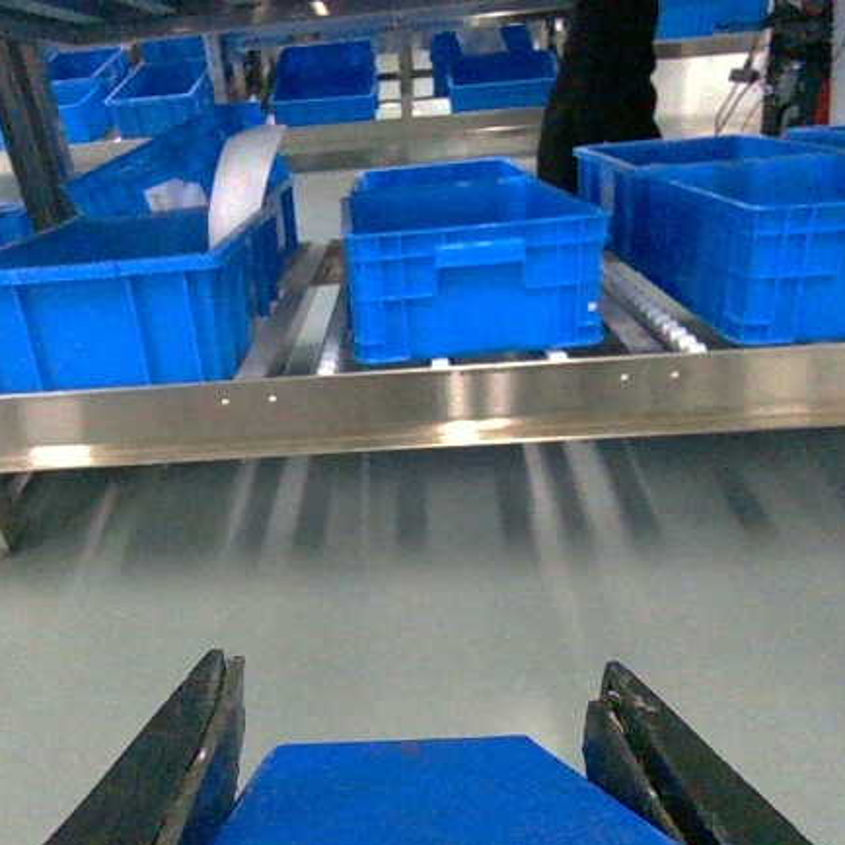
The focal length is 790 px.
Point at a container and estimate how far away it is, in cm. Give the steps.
Pixel: (462, 271)
Endpoints: (349, 278), (600, 258)
Size in pixels = sqrt((600 - 349)**2 + (278 - 258)**2) = 252 px
Physical size ~ 30.4 cm
Distance from the camera = focal length * physical size / size in pixels = 790 * 30.4 / 252 = 95.3 cm
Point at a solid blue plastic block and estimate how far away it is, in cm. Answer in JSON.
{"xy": [419, 836], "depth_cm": 7.3}
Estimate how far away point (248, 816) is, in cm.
8.1
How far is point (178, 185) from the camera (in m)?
1.354
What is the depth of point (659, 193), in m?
1.181
